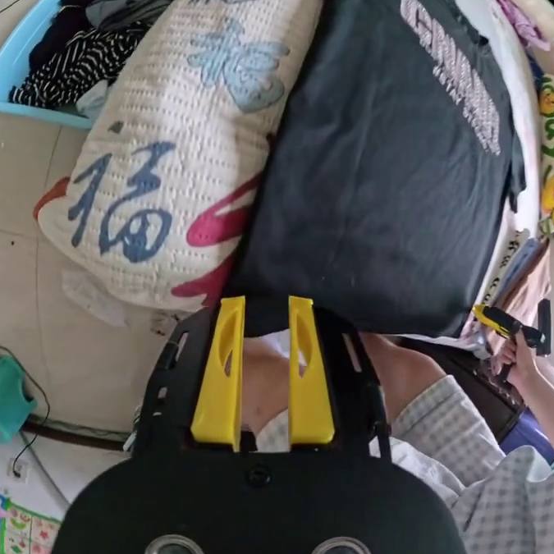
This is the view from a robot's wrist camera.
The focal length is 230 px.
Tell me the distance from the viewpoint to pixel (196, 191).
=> approximately 6.3 in
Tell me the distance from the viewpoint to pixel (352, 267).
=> approximately 9.3 in
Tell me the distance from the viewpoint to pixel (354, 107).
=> approximately 7.0 in
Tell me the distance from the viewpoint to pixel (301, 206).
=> approximately 7.5 in
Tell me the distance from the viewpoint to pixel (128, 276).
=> approximately 6.5 in
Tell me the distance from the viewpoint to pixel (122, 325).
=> approximately 26.4 in
